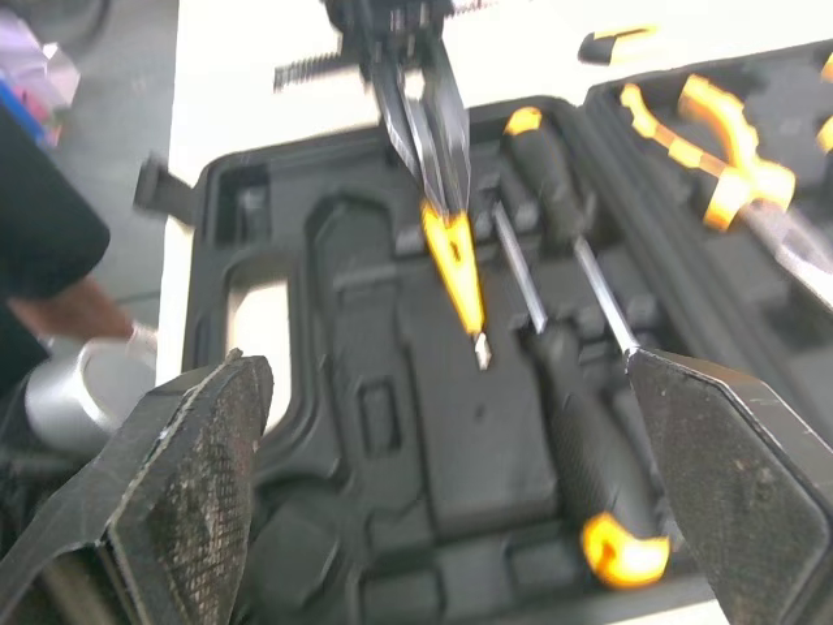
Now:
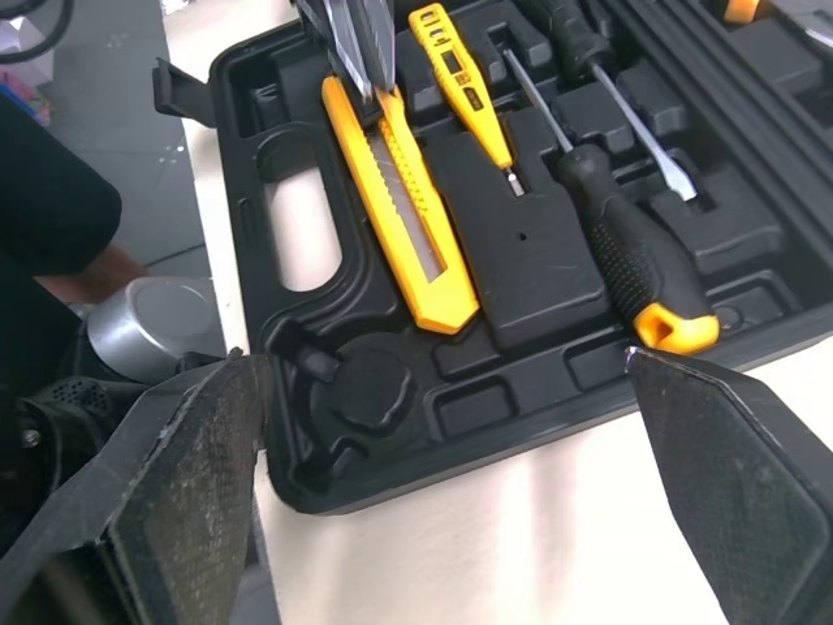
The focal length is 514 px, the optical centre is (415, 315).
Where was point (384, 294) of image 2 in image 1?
[328, 448]
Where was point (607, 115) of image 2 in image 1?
[582, 295]
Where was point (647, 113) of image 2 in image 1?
[620, 301]
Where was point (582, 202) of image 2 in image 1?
[545, 385]
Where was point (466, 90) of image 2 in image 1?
[450, 243]
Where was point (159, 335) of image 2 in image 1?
[100, 408]
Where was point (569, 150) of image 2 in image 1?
[540, 329]
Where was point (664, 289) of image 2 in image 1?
[615, 499]
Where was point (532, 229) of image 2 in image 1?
[491, 407]
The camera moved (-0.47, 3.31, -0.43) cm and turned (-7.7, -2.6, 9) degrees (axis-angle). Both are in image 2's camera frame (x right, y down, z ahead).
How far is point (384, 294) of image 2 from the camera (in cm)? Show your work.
Match in image 1: (328, 448)
Lens distortion: small
Corrected for the turn = (328, 448) rotated by (7.7, 2.6, -9) degrees = (370, 386)
Disparity in y = 386 - 294 = 92 px
Pixels from centre = 386 - 315 = 71 px
Depth = (focal length * move down - pixels from centre * move ahead) / disparity = (514 * 3.31 - 71 * (-0.43)) / 92 = (1701.34 - (-30.53)) / 92 = 1731.87 / 92 = 18.8 cm
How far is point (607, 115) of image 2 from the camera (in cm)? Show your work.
Match in image 1: (582, 295)
Lens distortion: small
Corrected for the turn = (582, 295) rotated by (7.7, 2.6, -9) degrees = (600, 196)
Disparity in y = 196 - 115 = 81 px
Pixels from centre = 196 - 315 = -119 px
Depth = (focal length * move down - pixels from centre * move ahead) / disparity = (514 * 3.31 - (-119) * (-0.43)) / 81 = (1701.34 - 51.17) / 81 = 1650.17 / 81 = 20.4 cm
